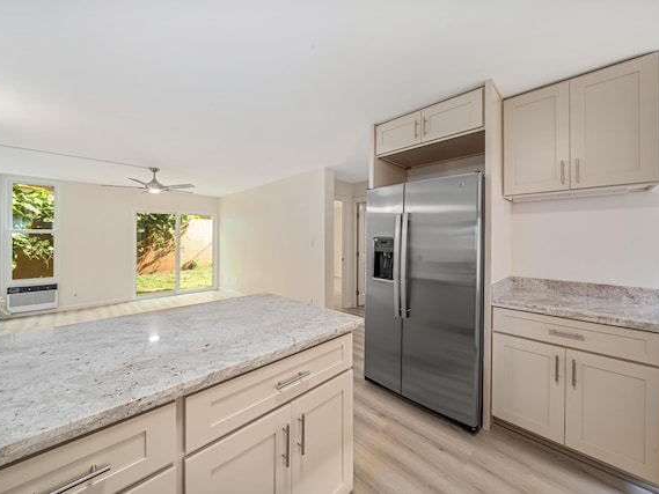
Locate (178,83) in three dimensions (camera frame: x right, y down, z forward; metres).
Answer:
(-1.14, -1.23, 2.03)

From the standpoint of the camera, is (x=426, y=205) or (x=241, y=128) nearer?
(x=426, y=205)

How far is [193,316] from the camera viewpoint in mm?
1420

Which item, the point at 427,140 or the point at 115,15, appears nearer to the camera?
the point at 115,15

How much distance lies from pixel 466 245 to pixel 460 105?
3.58ft

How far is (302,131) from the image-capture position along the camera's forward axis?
9.71 feet

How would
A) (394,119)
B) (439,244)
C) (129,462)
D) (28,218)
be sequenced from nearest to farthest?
1. (129,462)
2. (439,244)
3. (394,119)
4. (28,218)

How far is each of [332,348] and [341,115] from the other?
2.15 m

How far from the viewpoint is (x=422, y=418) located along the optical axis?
2.14 metres

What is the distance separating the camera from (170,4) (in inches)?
52.5

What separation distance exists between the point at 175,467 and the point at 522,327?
2.07 meters

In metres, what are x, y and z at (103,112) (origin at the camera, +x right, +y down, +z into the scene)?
(-2.09, -1.24, 2.46)

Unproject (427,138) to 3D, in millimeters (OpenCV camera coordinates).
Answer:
(807, -899, 2317)

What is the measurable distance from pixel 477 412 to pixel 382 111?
8.13ft

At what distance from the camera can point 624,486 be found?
159cm

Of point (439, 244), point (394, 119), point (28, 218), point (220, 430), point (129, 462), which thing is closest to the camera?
point (129, 462)

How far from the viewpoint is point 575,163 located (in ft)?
6.40

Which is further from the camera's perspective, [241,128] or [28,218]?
[28,218]

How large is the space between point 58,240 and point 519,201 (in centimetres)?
735

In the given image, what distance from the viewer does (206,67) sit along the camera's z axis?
185 centimetres

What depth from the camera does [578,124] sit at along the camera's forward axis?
1.94 meters

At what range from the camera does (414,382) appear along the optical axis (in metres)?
2.23

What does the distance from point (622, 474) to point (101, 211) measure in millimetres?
7813
